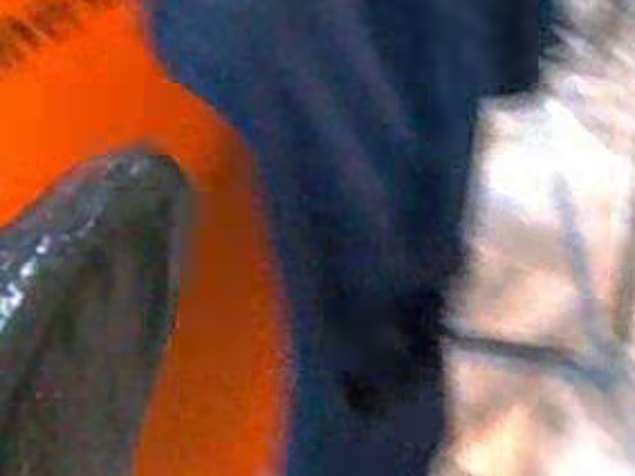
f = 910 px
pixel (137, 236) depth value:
86 millimeters
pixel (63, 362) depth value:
71 millimeters
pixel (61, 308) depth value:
71 millimeters
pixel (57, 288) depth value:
71 millimeters
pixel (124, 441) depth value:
89 millimeters
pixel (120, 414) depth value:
86 millimeters
